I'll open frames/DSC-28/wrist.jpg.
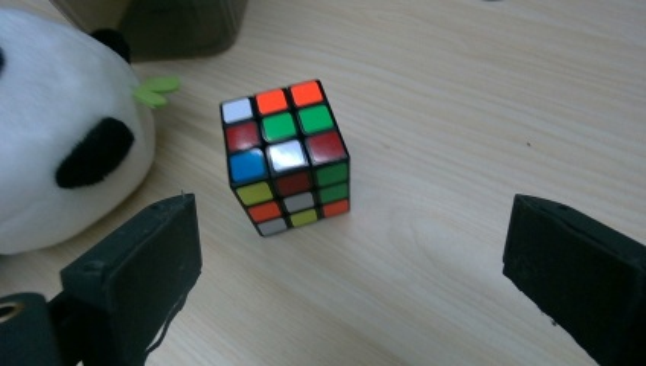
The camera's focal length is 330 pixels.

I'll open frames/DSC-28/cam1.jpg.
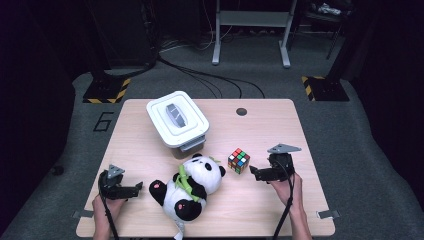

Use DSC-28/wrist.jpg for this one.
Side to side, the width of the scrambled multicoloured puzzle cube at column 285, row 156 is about 55 mm.
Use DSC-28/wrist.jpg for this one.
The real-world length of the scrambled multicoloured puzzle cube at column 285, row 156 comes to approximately 77 mm.
